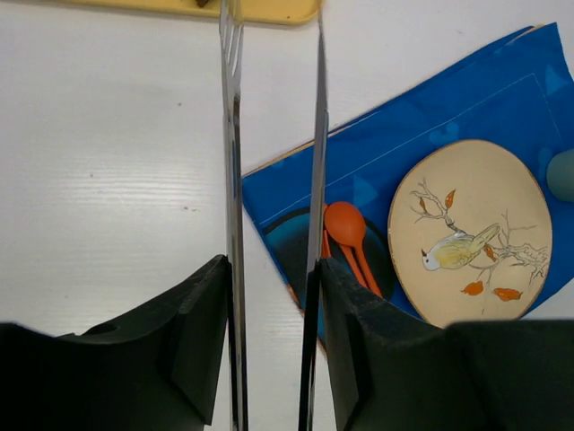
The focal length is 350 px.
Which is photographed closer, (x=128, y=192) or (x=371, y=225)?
(x=128, y=192)

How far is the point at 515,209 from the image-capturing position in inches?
15.06

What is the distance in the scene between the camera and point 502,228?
0.383 meters

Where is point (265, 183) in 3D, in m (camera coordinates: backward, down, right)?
(-0.322, -0.034, -0.022)

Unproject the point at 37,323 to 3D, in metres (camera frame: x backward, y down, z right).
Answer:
(-0.284, 0.084, -0.207)

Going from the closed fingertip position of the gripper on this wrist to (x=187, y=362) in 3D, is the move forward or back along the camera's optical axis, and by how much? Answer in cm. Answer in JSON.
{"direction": "back", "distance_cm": 7.3}

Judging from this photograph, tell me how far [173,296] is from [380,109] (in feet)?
1.056

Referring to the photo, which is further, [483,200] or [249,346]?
[483,200]

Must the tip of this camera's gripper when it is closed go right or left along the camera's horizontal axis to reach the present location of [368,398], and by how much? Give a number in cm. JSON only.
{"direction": "right", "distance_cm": 2.0}

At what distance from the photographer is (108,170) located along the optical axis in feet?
0.979

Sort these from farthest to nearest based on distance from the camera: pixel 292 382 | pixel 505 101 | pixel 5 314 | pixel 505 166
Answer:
pixel 505 101 > pixel 505 166 > pixel 292 382 > pixel 5 314

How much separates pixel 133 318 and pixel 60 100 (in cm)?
29.0

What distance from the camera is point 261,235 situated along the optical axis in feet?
1.065

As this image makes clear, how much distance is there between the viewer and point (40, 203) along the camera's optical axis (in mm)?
286

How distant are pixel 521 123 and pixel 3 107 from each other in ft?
1.682

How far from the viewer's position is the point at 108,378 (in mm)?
50

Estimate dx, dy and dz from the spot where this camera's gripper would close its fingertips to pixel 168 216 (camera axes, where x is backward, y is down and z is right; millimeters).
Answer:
(-160, -19, -102)

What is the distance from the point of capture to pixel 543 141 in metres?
0.406

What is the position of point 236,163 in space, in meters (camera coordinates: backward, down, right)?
(-0.322, -0.052, -0.049)

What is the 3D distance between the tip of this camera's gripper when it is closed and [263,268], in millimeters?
184

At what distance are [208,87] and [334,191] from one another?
0.152 metres

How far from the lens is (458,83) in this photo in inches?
15.05

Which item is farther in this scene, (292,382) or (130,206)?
(292,382)

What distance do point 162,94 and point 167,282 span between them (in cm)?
16.6

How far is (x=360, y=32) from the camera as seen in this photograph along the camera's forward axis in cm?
35.8

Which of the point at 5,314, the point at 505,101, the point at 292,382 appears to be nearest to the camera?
the point at 5,314

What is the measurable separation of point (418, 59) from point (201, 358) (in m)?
0.388
